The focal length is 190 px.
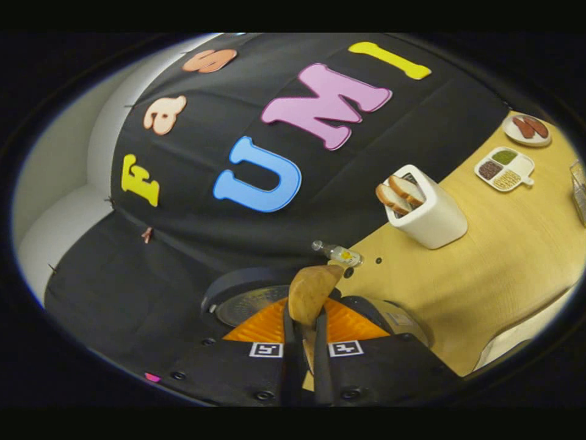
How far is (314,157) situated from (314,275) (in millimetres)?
514

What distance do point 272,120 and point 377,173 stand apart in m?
0.390

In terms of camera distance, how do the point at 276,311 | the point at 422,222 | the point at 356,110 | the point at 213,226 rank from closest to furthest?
the point at 276,311, the point at 422,222, the point at 356,110, the point at 213,226

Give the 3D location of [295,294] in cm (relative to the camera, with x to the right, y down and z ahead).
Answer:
(0.1, 5.4, 11.0)

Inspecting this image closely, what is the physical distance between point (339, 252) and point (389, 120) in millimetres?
522

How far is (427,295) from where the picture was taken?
0.914ft

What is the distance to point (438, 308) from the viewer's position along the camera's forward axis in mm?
231

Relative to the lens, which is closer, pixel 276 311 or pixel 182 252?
pixel 276 311

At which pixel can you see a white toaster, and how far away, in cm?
(426, 211), 26.8 cm

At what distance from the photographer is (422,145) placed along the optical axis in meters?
0.436

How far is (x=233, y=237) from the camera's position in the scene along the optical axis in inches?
30.58

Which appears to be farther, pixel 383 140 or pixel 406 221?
pixel 383 140

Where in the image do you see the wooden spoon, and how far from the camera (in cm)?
[310,293], 11.2 cm

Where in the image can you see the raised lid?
(243, 299)

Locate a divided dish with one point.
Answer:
(503, 168)

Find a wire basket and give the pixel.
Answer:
[582,192]

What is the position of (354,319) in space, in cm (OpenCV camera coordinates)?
(3.8, 7.0, 9.5)

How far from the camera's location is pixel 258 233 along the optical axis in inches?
30.52

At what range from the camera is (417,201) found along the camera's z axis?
0.297 meters

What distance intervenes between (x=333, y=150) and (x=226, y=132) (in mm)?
354

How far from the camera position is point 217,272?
83.9 cm

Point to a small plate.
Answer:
(527,129)

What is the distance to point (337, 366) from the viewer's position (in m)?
0.047
